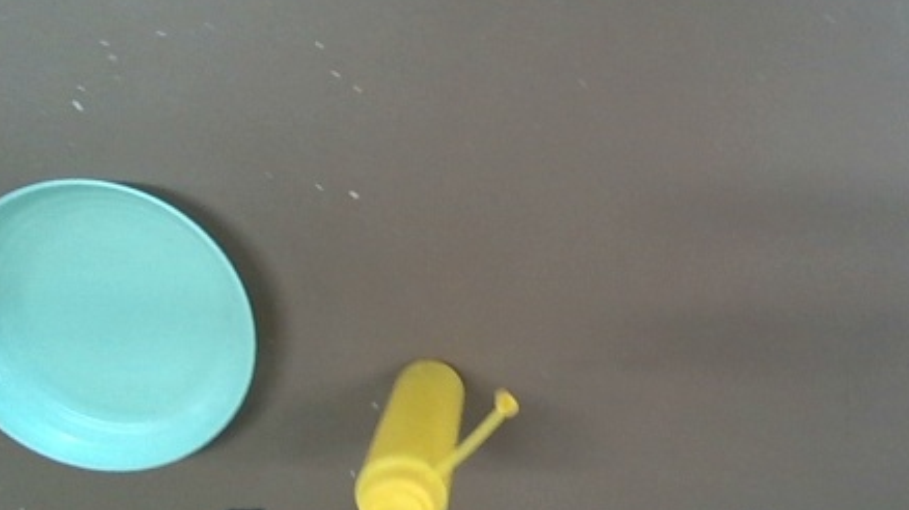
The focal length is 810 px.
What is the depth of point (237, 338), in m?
0.529
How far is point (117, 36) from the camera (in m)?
0.493
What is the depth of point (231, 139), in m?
0.511
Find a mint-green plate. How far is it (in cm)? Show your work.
Pixel: (94, 312)
Edges: (96, 181), (96, 469)
Size in pixels = 469 - 181 = 288 px
Actual size ≈ 19.5 cm
Distance from the camera = focal length · actual size / size in pixels = 810 · 19.5 / 288 = 54.8 cm
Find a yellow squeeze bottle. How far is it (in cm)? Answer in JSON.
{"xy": [403, 486], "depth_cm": 40.8}
